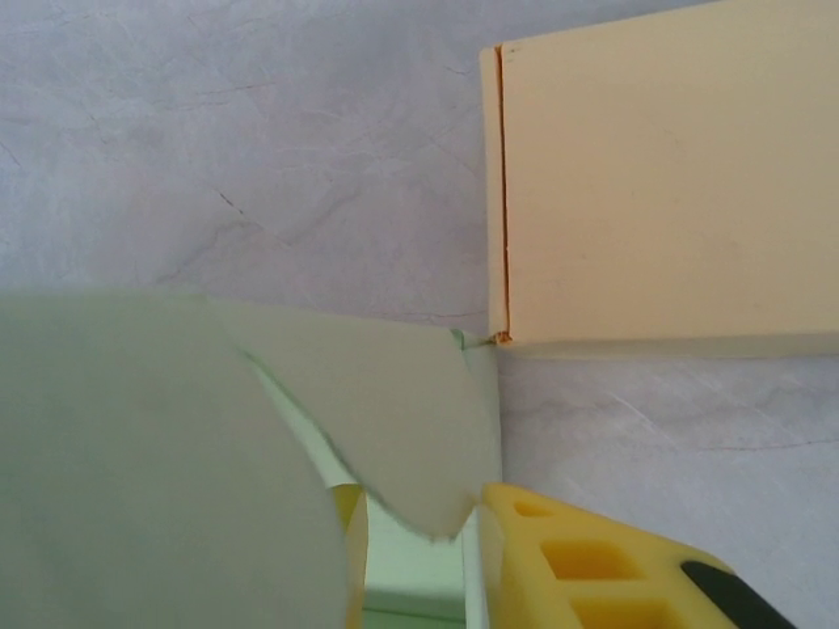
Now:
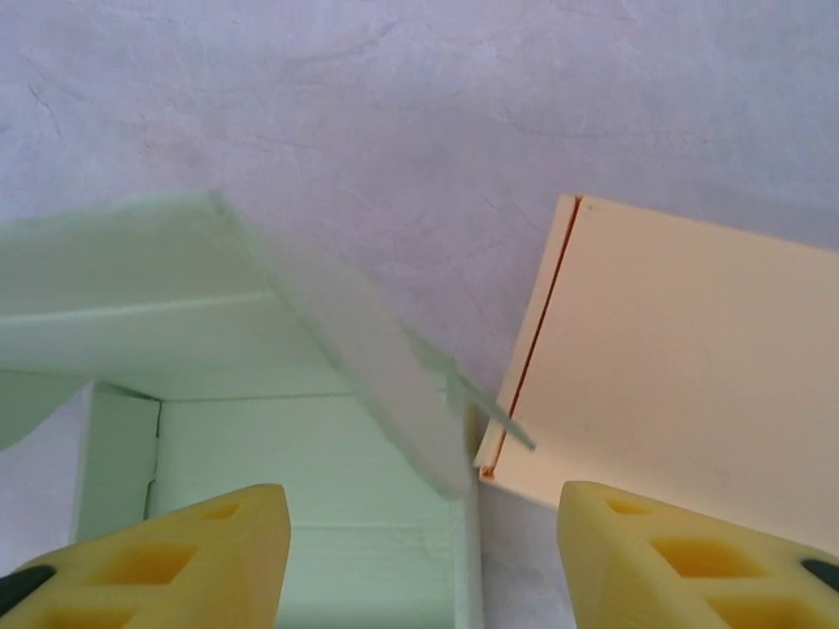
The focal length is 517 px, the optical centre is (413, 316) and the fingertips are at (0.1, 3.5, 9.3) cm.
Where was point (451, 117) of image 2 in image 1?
[389, 4]
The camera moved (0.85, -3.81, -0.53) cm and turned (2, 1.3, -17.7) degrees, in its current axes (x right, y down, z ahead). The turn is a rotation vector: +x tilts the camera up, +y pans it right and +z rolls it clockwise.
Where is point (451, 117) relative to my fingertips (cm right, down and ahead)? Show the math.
In image 1: (389, 4)
Lens distortion: small
With the camera's turn undone = (389, 4) rotated by (-2, -1.3, 17.7) degrees = (469, 34)
Parallax in y = 34 - 117 = -83 px
Pixels from centre = 34 - 316 = -282 px
Depth = (focal length * move down - pixels from centre * move ahead) / parallax = (517 * (-3.81) - (-282) * (-0.53)) / (-83) = (-1969.77 - 149.46) / (-83) = -2119.23 / (-83) = 25.5 cm
Right of the camera = (x - centre x) * depth / focal length = (451 - 413) * 25.5 / 517 = 1.9 cm
Down from the camera = (y - centre y) * depth / focal length = (117 - 316) * 25.5 / 517 = -9.8 cm
From the fingertips = (right, down, depth) - fingertips = (1.9, -9.8, 25.5) - (0.1, 3.5, 9.3) = (1.8, -13.3, 16.2) cm
Between the fingers? no
